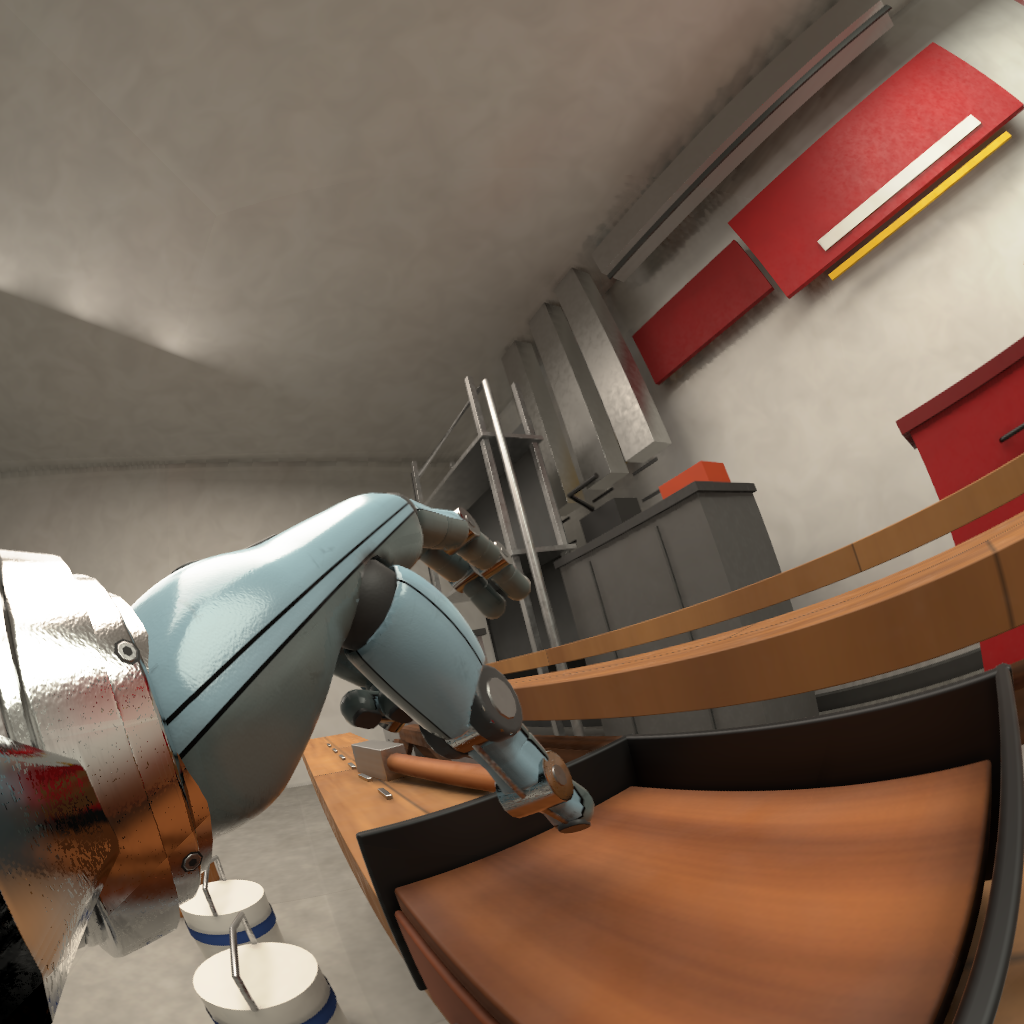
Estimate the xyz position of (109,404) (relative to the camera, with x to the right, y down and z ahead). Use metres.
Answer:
(-4.361, -1.165, 3.222)

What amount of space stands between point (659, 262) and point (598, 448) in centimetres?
190.5

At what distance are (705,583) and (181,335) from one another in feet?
14.764

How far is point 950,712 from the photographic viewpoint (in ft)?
0.280

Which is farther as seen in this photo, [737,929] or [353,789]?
[353,789]

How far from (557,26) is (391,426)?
479.6cm

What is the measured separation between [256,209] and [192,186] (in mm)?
543

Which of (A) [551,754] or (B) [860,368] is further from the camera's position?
(B) [860,368]

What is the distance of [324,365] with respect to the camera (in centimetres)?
406.4

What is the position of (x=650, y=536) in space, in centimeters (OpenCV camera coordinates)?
(71.6, 12.7, 218.7)

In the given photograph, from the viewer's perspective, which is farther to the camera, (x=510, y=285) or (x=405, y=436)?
(x=405, y=436)

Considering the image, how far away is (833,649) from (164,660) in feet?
1.560

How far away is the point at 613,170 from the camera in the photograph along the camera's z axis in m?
2.673

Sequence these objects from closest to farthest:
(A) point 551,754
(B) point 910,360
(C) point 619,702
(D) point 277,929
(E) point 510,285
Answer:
(A) point 551,754 < (C) point 619,702 < (D) point 277,929 < (B) point 910,360 < (E) point 510,285

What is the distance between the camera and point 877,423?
2.066 metres

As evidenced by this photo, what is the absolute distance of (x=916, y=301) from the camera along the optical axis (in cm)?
167.9

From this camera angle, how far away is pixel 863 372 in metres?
2.104

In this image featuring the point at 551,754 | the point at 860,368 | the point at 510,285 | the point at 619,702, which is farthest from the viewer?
the point at 510,285

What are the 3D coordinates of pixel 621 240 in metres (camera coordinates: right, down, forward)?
(0.925, -2.294, 3.135)

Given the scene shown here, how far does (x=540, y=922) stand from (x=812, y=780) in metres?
0.123

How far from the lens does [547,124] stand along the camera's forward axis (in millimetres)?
2220

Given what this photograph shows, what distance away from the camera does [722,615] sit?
928mm

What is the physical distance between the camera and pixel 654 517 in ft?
7.089
